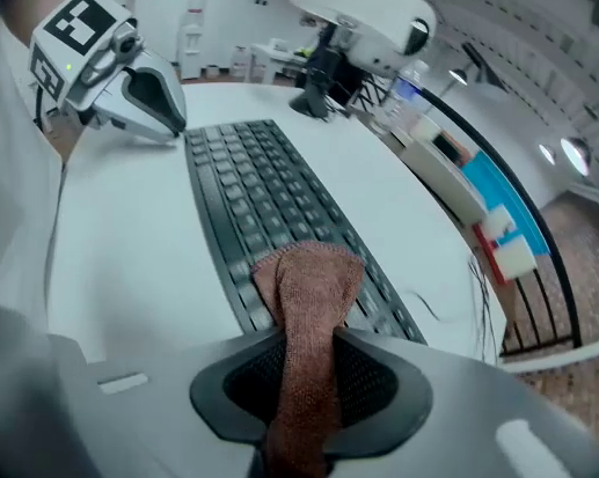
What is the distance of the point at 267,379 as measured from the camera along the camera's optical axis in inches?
2.83

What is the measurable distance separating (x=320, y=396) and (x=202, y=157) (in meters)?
0.223

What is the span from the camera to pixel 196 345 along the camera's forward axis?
10.1 centimetres

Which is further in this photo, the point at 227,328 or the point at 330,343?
the point at 227,328

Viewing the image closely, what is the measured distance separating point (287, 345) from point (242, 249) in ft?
0.245

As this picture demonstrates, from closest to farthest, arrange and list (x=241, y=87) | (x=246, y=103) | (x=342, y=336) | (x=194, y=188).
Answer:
(x=342, y=336) → (x=194, y=188) → (x=246, y=103) → (x=241, y=87)

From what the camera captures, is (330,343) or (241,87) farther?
(241,87)

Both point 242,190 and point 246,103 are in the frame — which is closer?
point 242,190

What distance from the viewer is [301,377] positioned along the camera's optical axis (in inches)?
3.06

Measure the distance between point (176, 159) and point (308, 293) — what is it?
0.211 m

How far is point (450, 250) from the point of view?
0.239 metres

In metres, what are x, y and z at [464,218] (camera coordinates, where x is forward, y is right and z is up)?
(0.309, 0.379, 0.051)

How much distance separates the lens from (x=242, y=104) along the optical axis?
28.5 cm

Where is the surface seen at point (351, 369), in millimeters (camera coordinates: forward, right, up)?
(71, 25, -64)

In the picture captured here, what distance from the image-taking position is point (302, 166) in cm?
19.3

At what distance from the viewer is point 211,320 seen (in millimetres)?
113

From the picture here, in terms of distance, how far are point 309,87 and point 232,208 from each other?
0.332 m

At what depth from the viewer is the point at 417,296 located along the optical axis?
0.172 metres

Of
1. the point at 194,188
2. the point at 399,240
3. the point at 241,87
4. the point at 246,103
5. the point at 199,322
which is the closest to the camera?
the point at 199,322

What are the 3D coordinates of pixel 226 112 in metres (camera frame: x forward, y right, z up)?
(0.255, -0.127, 0.216)

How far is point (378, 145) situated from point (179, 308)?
1.481 ft

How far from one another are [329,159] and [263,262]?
0.202m

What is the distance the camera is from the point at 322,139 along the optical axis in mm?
285
